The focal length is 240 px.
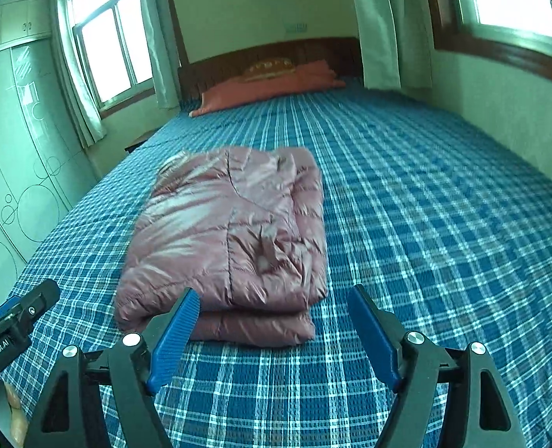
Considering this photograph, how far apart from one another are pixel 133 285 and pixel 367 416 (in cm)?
26.0

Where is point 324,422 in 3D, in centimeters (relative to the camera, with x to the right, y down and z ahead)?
(3.9, 15.9, 13.9)

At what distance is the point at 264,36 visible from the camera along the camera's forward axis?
144.5cm

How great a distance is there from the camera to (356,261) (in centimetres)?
26.9

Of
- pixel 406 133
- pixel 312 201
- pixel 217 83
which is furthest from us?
pixel 217 83

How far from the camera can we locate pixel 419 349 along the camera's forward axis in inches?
2.46

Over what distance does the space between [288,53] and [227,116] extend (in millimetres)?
939

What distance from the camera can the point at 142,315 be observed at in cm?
21.2

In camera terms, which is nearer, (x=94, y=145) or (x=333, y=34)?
(x=333, y=34)

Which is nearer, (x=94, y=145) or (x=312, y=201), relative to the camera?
(x=312, y=201)

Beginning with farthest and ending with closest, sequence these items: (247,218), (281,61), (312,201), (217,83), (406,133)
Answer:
(217,83) → (281,61) → (406,133) → (312,201) → (247,218)

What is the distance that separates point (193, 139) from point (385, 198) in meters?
0.748

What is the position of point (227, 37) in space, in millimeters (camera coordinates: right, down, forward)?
(-382, -1489, 1436)

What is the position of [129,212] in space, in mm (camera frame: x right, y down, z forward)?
(-337, -28, 476)

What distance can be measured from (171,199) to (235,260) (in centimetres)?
17.8

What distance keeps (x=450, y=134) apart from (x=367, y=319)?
0.706 metres

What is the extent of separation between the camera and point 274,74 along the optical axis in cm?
128.6

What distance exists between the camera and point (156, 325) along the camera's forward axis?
8.1 cm

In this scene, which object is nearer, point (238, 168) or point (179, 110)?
point (238, 168)

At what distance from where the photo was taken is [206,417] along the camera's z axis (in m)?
0.152

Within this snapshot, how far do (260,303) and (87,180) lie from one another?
2636 millimetres

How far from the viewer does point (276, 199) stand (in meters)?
0.302

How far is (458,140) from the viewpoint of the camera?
0.485 metres
